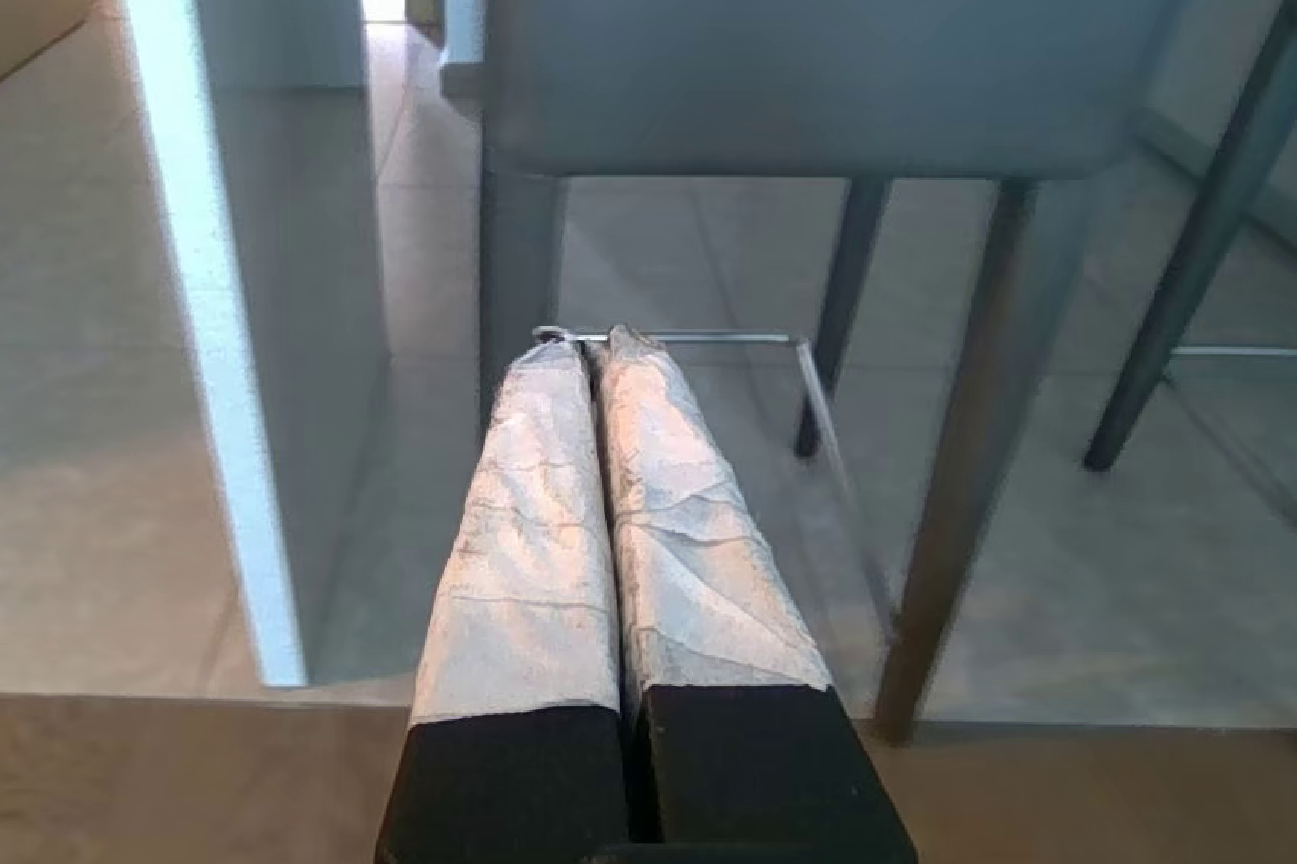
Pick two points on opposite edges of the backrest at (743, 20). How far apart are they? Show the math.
Physical span ≈ 37.5 cm
Opposite edges: (488, 20), (1172, 20)
Apparent span = 1172 - 488 = 684 px
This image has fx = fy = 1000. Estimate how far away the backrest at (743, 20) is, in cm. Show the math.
Distance = focal length * physical span / apparent span = 1000 * 37.5 / 684 = 54.8 cm
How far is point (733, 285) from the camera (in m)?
1.64
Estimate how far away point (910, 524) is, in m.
1.17
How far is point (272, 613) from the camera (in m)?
0.89
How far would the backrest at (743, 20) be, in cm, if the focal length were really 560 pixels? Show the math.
Distance = focal length * physical span / apparent span = 560 * 37.5 / 684 = 30.7 cm
